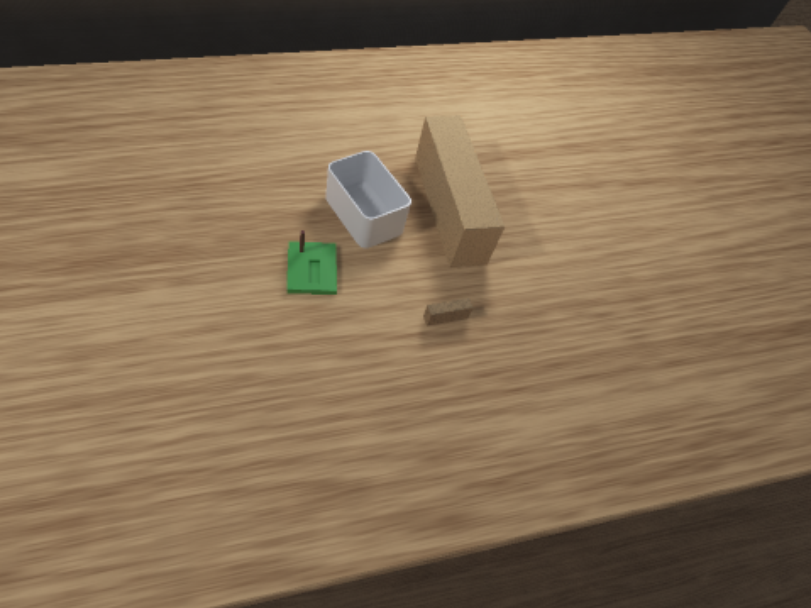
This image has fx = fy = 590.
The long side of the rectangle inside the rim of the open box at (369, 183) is 0.102 meters.
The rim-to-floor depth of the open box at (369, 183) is 0.054 meters.
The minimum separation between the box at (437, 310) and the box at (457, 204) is 0.063 meters.
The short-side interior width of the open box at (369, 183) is 0.065 meters.
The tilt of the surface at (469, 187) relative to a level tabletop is 0°.
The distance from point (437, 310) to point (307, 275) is 0.162 meters.
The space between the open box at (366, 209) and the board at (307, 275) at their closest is 0.028 meters.
